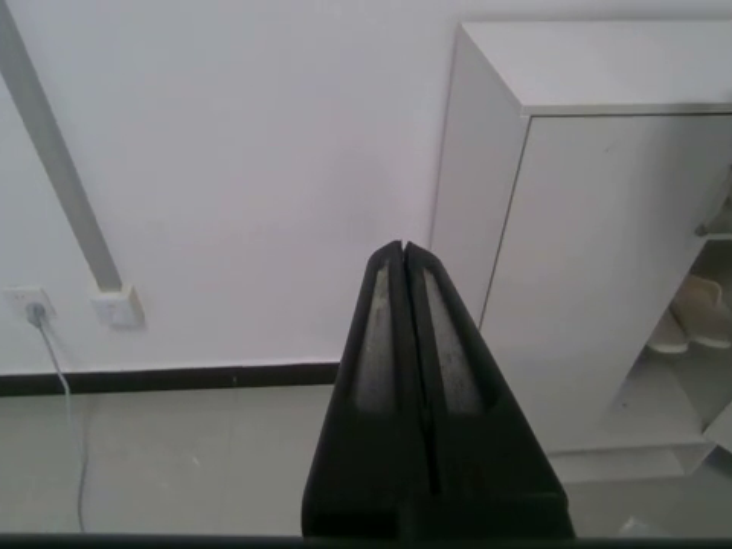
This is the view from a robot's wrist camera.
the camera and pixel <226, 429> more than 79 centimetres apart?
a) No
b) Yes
b)

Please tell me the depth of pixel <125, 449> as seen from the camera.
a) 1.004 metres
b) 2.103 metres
a)

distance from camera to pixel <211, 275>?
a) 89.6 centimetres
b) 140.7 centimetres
a)

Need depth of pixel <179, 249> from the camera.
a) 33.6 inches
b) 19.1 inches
a)

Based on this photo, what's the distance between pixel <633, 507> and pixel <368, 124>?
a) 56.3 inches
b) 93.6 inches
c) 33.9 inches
c)

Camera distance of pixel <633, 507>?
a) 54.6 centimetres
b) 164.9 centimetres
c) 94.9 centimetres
c)

